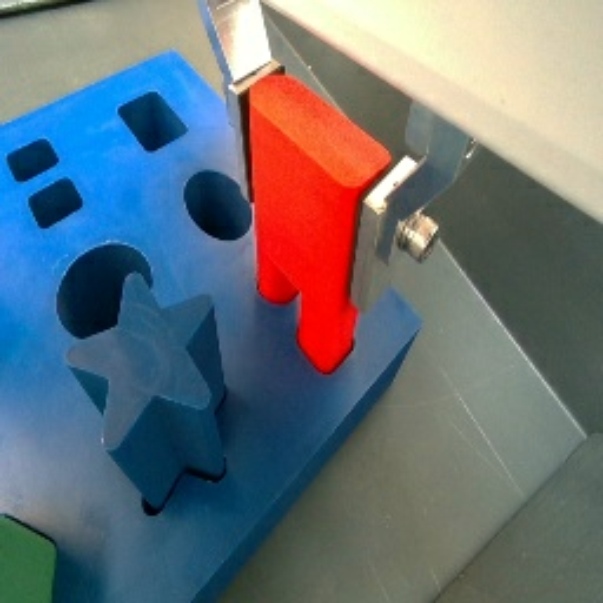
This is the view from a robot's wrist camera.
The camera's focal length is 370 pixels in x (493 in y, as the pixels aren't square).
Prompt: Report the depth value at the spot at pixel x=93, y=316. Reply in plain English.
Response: Estimated at 19.5cm.

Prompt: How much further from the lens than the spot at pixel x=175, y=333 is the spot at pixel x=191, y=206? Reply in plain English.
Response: Depth difference is 10.7cm.

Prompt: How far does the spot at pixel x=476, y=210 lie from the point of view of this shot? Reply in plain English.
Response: That's 24.6cm.

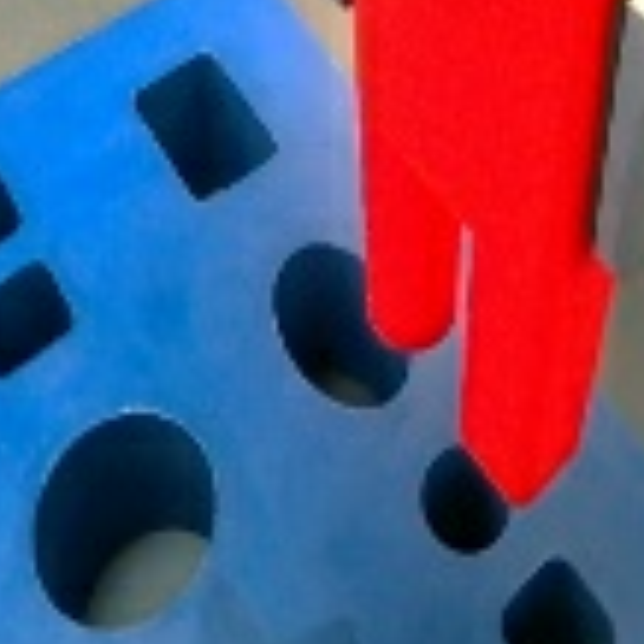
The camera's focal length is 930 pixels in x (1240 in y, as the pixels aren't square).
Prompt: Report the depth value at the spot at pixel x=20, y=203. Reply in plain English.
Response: Estimated at 27.7cm.

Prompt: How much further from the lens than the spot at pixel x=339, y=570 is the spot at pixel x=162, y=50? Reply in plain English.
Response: Depth difference is 8.0cm.

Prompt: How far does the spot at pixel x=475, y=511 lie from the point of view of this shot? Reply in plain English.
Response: That's 25.2cm.

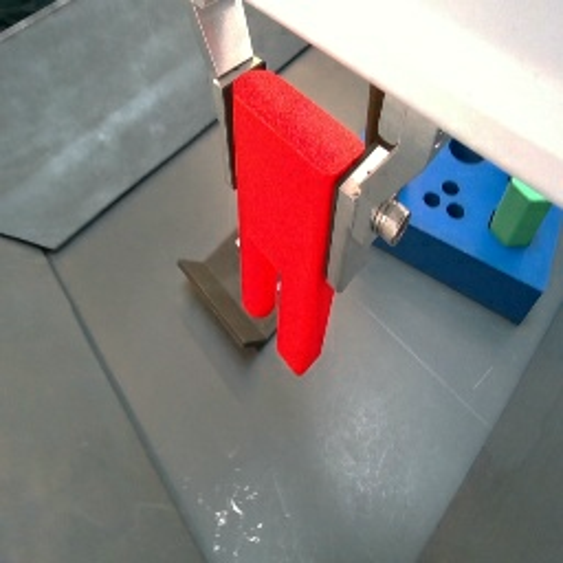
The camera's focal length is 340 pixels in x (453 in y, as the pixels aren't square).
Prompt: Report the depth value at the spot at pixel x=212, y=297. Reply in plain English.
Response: Estimated at 37.8cm.

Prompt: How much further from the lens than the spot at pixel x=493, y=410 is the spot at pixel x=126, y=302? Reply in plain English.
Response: Depth difference is 10.0cm.

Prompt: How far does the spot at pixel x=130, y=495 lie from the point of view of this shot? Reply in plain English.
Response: That's 30.0cm.

